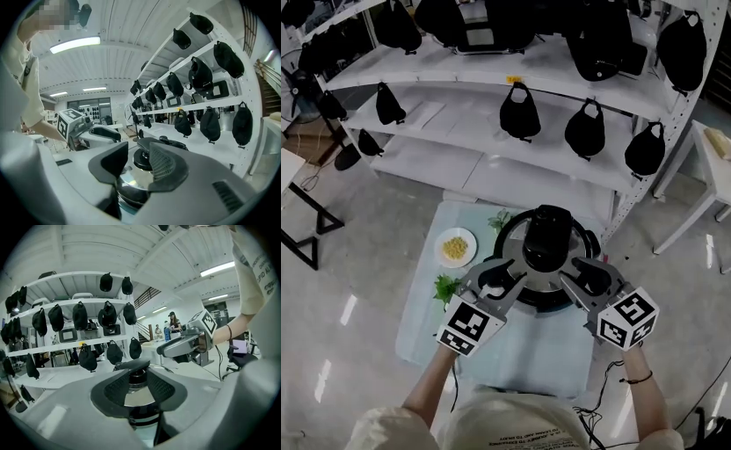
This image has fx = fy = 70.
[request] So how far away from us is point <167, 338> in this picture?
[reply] roughly 1432 millimeters
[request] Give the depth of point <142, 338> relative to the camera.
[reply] roughly 4562 millimeters
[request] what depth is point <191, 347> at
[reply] roughly 128 millimeters
